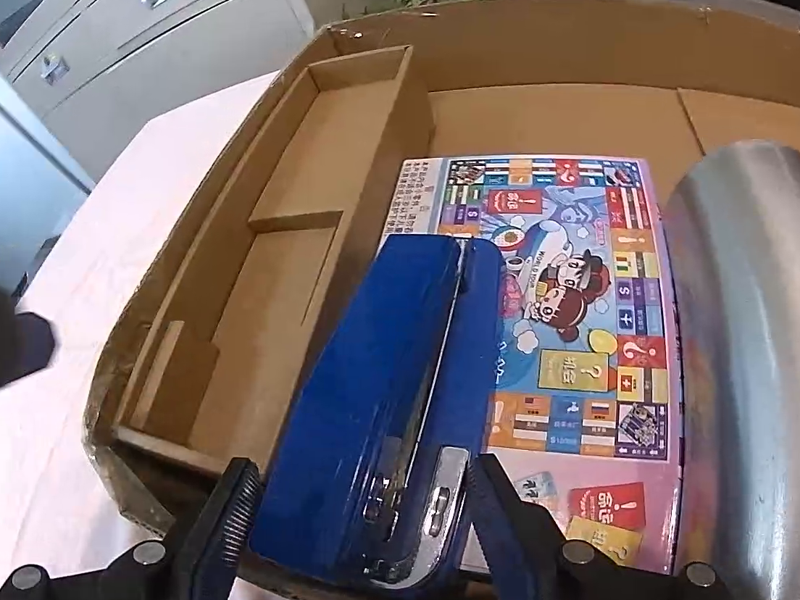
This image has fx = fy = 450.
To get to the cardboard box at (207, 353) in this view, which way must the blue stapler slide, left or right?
left
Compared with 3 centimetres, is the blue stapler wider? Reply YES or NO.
YES
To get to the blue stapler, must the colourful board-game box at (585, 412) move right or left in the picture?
left
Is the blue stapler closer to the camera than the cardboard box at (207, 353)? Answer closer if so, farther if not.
closer
